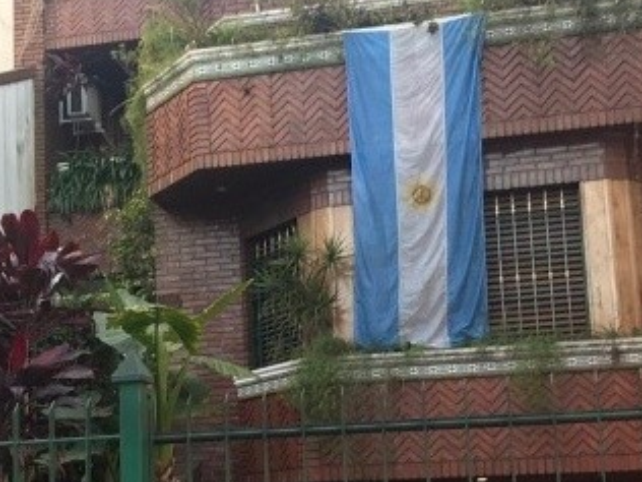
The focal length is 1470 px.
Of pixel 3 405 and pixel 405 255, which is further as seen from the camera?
pixel 405 255

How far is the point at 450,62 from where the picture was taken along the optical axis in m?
12.9

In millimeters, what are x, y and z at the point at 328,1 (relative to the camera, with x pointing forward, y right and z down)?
(13514, 62, -2190)

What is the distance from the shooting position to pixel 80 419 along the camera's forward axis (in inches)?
410

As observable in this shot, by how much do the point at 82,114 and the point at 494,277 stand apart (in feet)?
18.6

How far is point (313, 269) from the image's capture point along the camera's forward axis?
1319cm

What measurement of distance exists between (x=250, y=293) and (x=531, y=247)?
9.31 feet

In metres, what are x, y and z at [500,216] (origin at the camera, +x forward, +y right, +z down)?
(12.99, 1.57, -0.21)

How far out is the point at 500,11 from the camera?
12.9 meters

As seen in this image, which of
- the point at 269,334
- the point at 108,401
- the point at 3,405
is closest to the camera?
the point at 3,405

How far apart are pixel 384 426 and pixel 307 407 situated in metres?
7.03

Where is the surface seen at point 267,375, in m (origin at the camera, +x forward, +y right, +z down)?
(12.91, -0.47, 1.18)

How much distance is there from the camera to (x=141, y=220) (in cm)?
1513

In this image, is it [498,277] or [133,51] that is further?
[133,51]

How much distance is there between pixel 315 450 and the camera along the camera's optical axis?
12443 mm

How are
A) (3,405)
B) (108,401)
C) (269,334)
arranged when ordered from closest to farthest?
(3,405) < (108,401) < (269,334)

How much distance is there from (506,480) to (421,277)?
1889 mm

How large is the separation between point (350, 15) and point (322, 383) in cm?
342

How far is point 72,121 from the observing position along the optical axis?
54.2 feet

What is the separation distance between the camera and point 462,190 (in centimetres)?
1269

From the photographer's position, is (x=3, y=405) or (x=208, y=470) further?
(x=208, y=470)

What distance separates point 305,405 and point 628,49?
407cm

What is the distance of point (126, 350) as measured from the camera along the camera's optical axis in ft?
18.8
